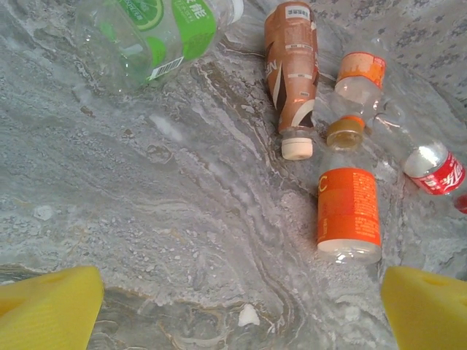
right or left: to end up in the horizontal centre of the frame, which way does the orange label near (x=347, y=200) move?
Left
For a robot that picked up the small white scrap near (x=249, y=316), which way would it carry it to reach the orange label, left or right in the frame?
Right
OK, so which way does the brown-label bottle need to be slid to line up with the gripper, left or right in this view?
Left
